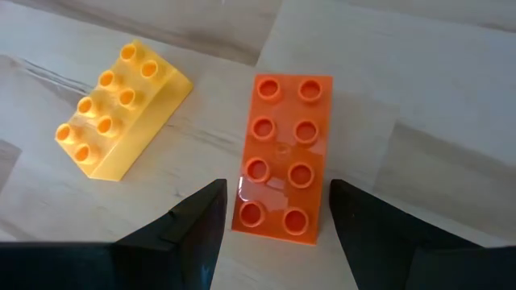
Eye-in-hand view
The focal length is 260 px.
Between the orange block at pixel <282, 178> and the yellow block at pixel <142, 89>, which would max() with key set to pixel x return, the yellow block at pixel <142, 89> or the orange block at pixel <282, 178>?
the orange block

If the image were flipped left-to-right, on which side of the yellow block at pixel <142, 89> would the orange block at pixel <282, 178> be, left or right?
left

Tearing strips off a print of this image starting at its top, which of the orange block at pixel <282, 178> or the yellow block at pixel <142, 89> is torn away first?
the yellow block

